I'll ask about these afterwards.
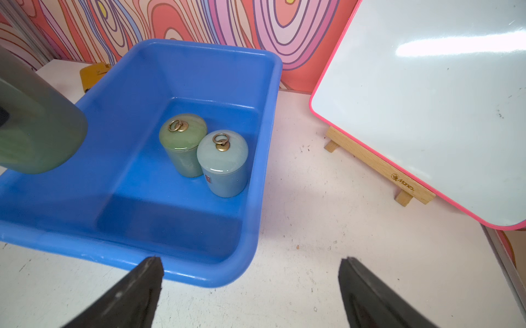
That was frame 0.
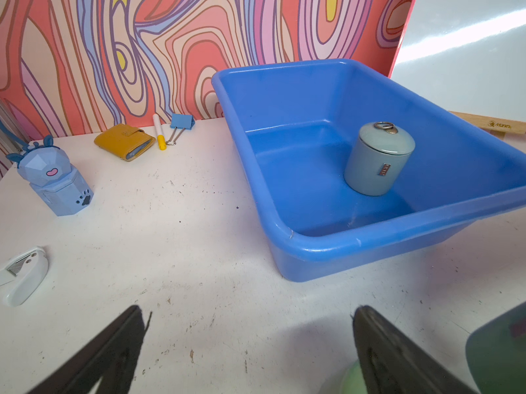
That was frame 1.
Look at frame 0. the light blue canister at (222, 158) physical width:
73 mm.
